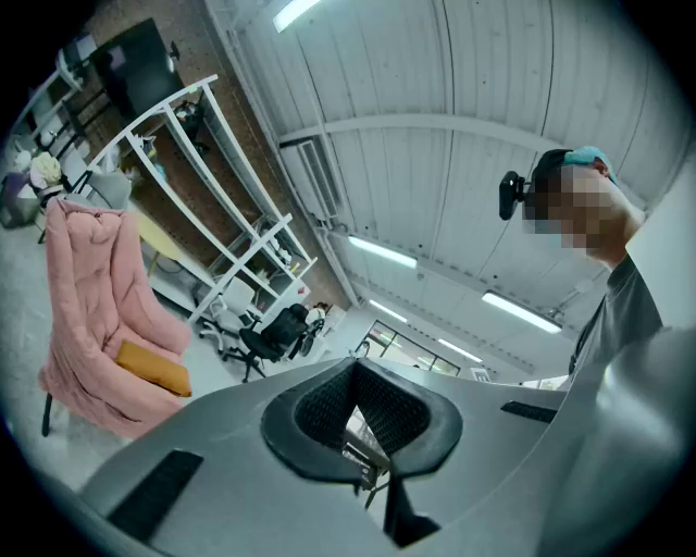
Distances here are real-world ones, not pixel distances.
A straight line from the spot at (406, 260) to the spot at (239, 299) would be 2.53 meters long.
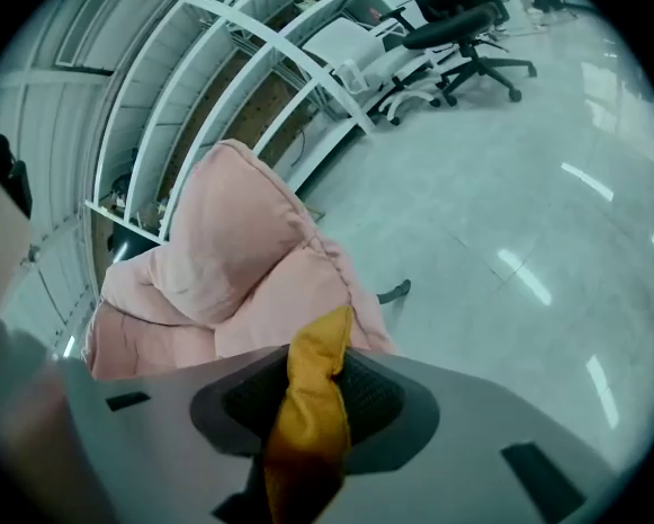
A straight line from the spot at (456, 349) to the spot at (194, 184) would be 0.66 meters long.
